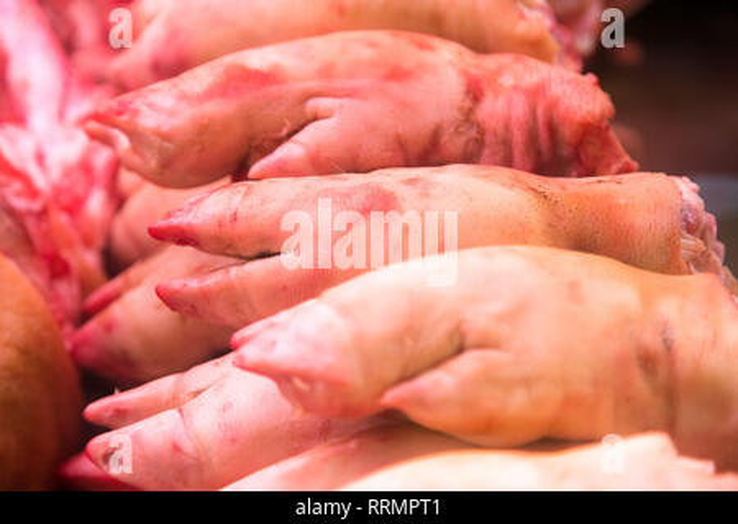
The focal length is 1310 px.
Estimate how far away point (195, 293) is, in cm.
40.9
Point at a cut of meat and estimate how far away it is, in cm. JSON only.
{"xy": [363, 115], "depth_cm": 44.1}
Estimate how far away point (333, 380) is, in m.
0.340
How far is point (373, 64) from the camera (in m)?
0.452
